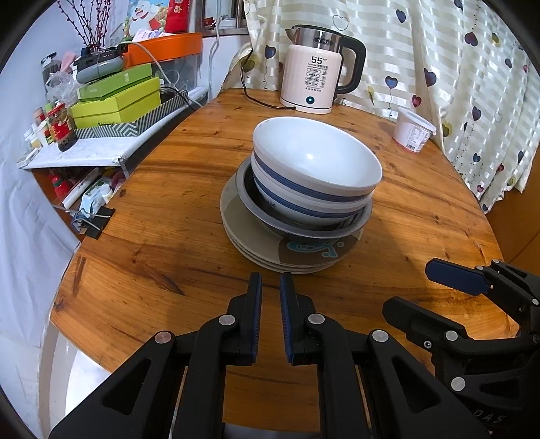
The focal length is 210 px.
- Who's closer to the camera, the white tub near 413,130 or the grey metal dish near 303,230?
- the grey metal dish
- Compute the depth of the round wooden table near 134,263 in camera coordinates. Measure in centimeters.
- 18.6 centimeters
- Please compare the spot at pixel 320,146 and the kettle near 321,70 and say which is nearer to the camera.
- the spot at pixel 320,146
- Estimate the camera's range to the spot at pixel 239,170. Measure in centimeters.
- 18.6 centimeters
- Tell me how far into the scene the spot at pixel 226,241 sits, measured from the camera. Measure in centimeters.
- 21.4 centimeters
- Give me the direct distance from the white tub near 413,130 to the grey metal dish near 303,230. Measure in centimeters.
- 46.5 centimeters
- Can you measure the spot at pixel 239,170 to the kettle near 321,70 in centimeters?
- 39.8 centimeters
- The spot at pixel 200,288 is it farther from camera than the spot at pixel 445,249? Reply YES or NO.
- NO
